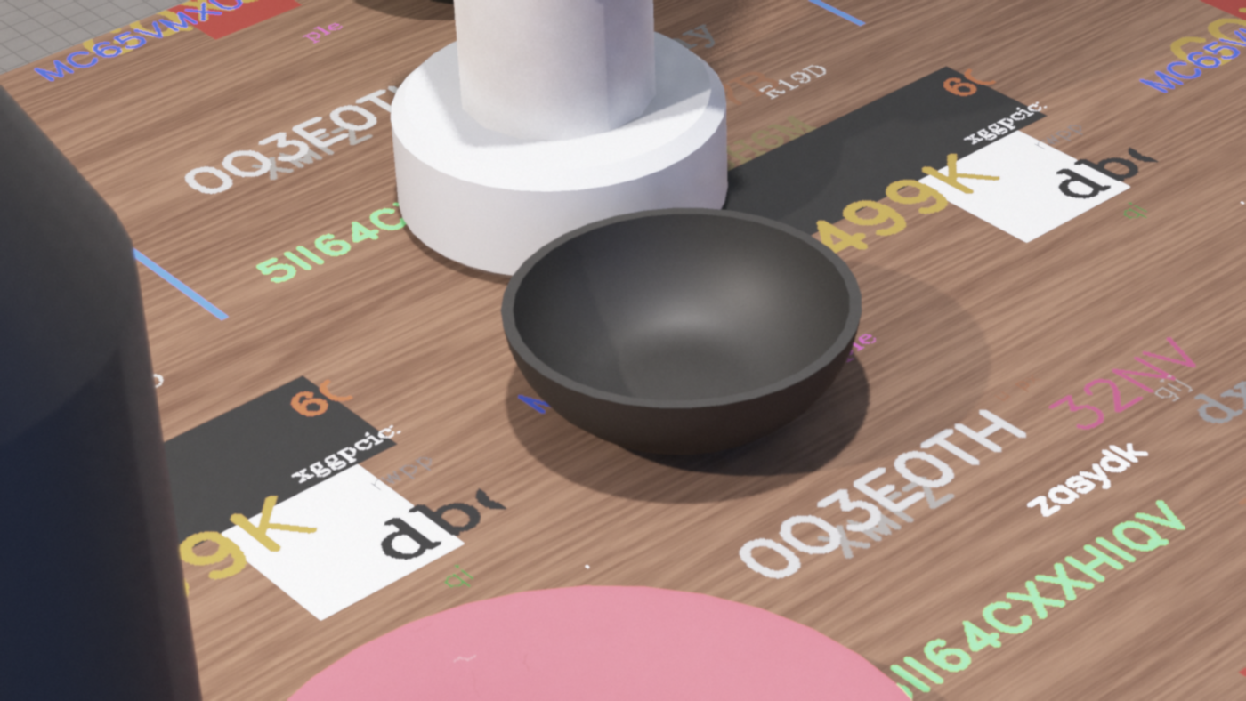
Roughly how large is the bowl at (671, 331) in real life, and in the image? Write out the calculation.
Real span ≈ 8.5 cm
Opposite edges: (504, 331), (856, 331)
Span in pixels = 856 - 504 = 352 px
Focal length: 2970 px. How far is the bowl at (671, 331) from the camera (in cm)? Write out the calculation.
Depth = focal length · real span / span in pixels = 2970 · 8.5 / 352 = 71.7 cm
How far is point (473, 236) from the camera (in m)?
0.79
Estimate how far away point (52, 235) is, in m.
0.36
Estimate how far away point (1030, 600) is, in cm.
68.0
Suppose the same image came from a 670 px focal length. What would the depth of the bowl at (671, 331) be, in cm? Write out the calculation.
Depth = focal length · real span / span in pixels = 670 · 8.5 / 352 = 16.2 cm
